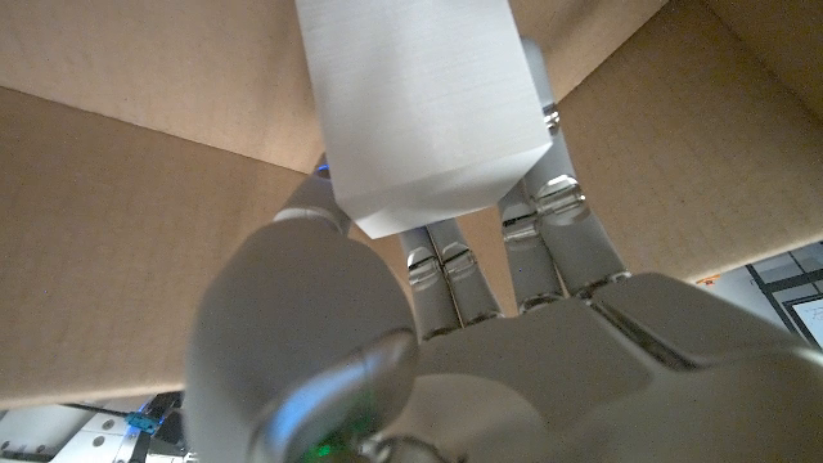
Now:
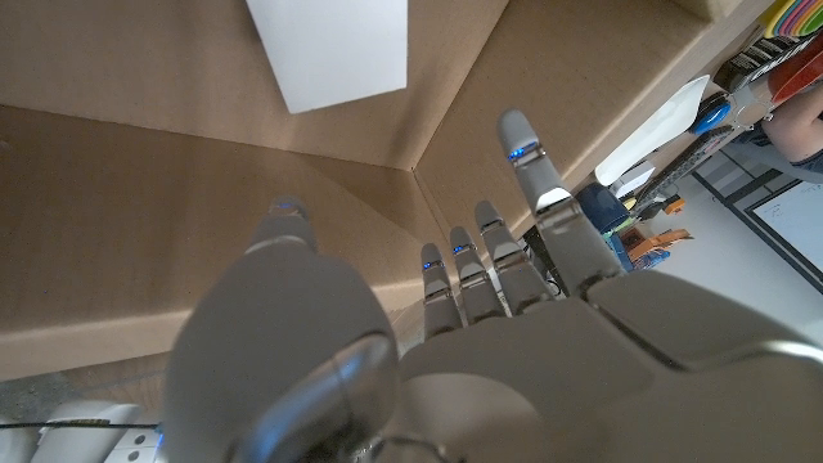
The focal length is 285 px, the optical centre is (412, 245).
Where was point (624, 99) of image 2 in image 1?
[730, 252]
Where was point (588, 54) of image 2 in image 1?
[693, 174]
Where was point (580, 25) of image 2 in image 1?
[692, 132]
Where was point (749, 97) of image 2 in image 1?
out of view
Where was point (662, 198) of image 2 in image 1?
hidden
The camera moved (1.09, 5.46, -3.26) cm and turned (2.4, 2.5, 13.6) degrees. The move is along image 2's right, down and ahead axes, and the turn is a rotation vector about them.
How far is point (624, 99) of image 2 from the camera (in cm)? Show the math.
In image 1: (730, 252)
Lens distortion: small, but non-square pixels can throw off triangulation
Depth by eye ≈ 17.0 cm
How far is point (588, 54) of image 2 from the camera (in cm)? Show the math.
In image 1: (693, 174)
Lens distortion: small, but non-square pixels can throw off triangulation
Depth by eye ≈ 18.4 cm
